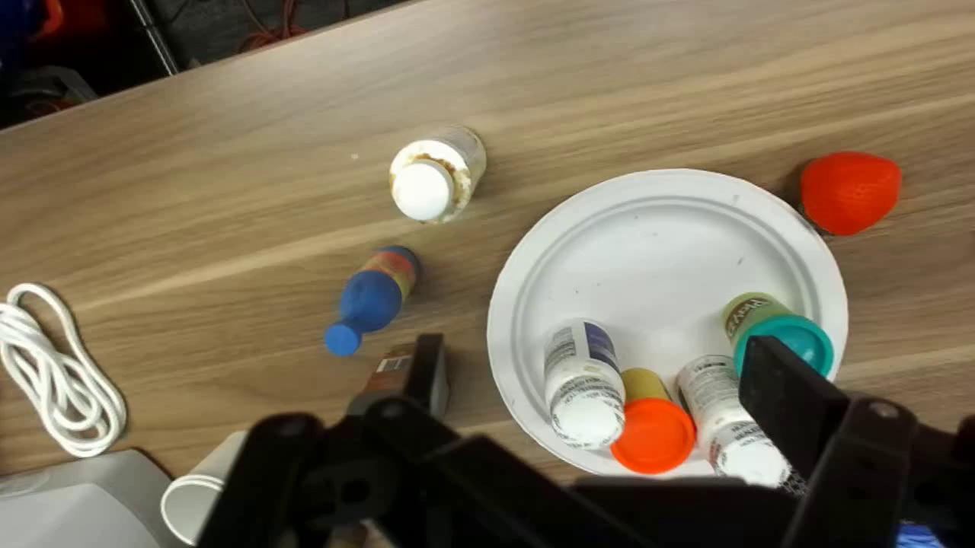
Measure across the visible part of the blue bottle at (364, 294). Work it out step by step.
Physical span ≈ 3.3 cm
Endpoints: (349, 279), (390, 321)
Apparent span = √((390 − 349)² + (321 − 279)²) = 59 px
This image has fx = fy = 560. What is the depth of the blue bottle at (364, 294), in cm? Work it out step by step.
Distance from the camera = focal length × physical span ÷ apparent span = 560 × 3.3 ÷ 59 = 31.3 cm
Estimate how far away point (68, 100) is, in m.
1.242
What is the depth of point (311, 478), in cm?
9.9
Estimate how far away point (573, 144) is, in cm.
33.5
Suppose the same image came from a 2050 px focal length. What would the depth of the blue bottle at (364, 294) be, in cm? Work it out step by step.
Distance from the camera = focal length × physical span ÷ apparent span = 2050 × 3.3 ÷ 59 = 114.7 cm
